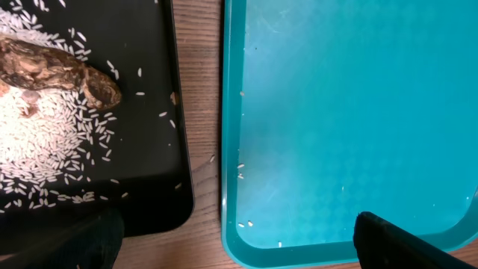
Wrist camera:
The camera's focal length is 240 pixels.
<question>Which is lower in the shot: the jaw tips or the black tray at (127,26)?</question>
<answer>The jaw tips are lower in the shot.</answer>
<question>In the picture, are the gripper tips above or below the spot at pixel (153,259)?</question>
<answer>The gripper tips appear above the spot at pixel (153,259) in the picture.</answer>
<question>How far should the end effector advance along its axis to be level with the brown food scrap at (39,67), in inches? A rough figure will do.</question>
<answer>3 in ahead.</answer>
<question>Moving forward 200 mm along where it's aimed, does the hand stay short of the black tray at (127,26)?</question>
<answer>no</answer>
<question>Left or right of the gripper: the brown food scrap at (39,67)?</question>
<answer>I'm going with left.</answer>
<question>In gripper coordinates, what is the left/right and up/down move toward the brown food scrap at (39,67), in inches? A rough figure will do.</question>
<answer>You'd move 5 in to the left and 2 in up.</answer>
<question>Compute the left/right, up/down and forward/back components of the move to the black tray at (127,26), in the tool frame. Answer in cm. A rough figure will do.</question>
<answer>The TCP reaches the black tray at (127,26) after a tool-frame translation of 8 cm to the left, 7 cm up and 11 cm forward.</answer>
